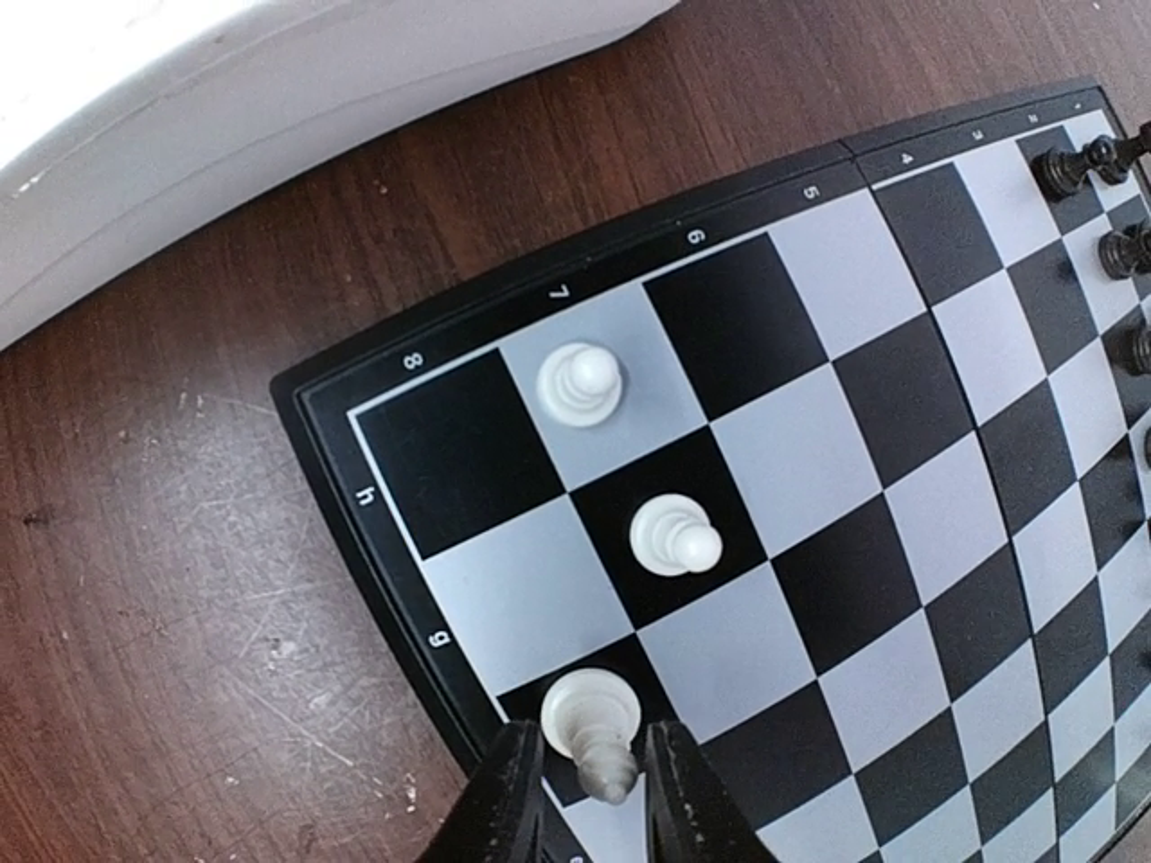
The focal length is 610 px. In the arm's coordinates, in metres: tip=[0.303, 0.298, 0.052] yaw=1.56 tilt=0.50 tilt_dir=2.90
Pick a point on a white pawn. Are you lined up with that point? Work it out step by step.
White pawn: pixel (677, 540)
Going straight down, the gripper lands at: (594, 753)
Gap right in the image ~ 0.015 m
Gap up in the image ~ 0.036 m
Image right, in the arm's axes = (cos(yaw), sin(yaw)) = (cos(1.56), sin(1.56)) = (0.011, 1.000)
Image up, in the arm's axes = (-sin(yaw), cos(yaw)) = (-1.000, 0.011)
Move = gap right * image right + gap up * image up = 0.015 * (0.011, 1.000) + 0.036 * (-1.000, 0.011) = (-0.036, 0.015) m
Goal = tip + move = (0.303, 0.298) + (-0.036, 0.015) = (0.267, 0.313) m
Length of the move = sqrt((-0.036)**2 + 0.015**2) = 0.039 m
Lined up (within 0.02 m)? 0.039 >= 0.02, so no
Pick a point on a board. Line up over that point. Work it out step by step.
Board: pixel (869, 340)
Going straight down, the gripper lands at: (594, 753)
Gap right in the image ~ 0.066 m
Gap up in the image ~ 0.076 m
Image right, in the arm's axes = (cos(yaw), sin(yaw)) = (cos(1.56), sin(1.56)) = (0.011, 1.000)
Image up, in the arm's axes = (-sin(yaw), cos(yaw)) = (-1.000, 0.011)
Move = gap right * image right + gap up * image up = 0.066 * (0.011, 1.000) + 0.076 * (-1.000, 0.011) = (-0.075, 0.067) m
Goal = tip + move = (0.303, 0.298) + (-0.075, 0.067) = (0.228, 0.365) m
Length of the move = sqrt((-0.075)**2 + 0.067**2) = 0.101 m
Lined up already (within 0.02 m)? 0.101 >= 0.02, so no
